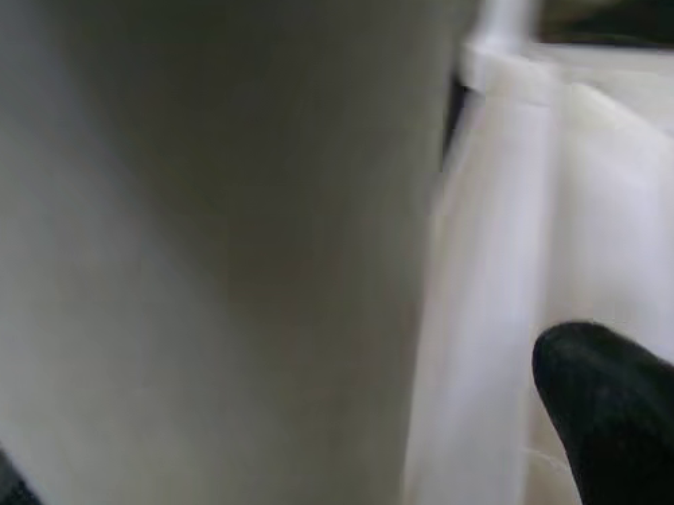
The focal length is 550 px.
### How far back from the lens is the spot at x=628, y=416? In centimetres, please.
7.6

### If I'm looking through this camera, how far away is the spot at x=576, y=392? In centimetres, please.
8.3

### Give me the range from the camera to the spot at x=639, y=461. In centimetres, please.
7.3

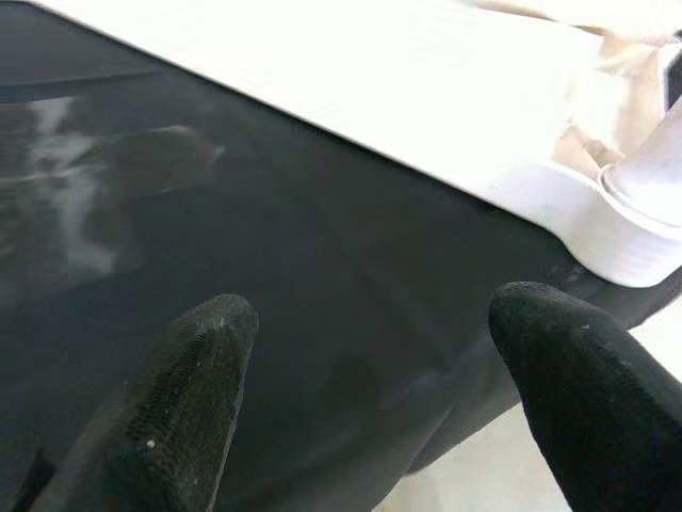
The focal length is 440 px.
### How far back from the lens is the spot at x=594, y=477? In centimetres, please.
6.7

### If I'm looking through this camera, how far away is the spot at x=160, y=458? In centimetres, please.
5.9

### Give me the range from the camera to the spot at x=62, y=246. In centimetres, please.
21.1

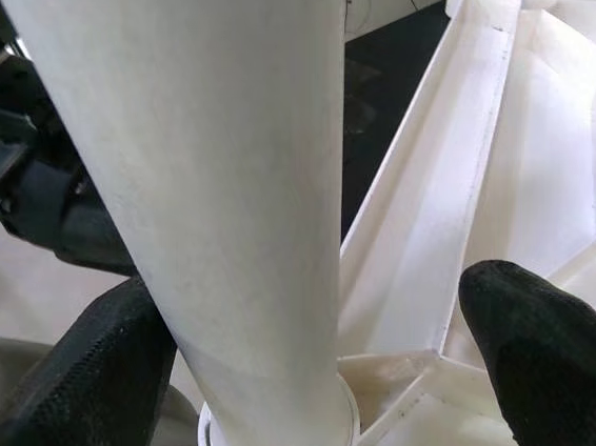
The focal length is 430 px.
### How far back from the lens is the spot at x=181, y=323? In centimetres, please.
7.2

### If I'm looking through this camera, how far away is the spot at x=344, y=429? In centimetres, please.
10.4

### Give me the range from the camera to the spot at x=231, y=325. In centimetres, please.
6.9

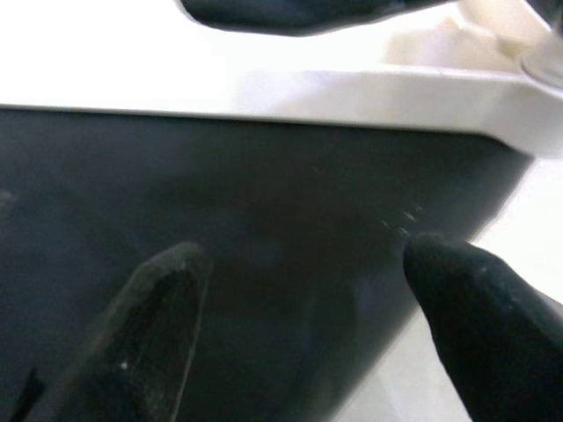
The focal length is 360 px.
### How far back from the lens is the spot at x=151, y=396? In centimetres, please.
6.3

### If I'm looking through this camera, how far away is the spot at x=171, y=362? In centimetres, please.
7.1

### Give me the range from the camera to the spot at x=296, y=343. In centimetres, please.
15.0

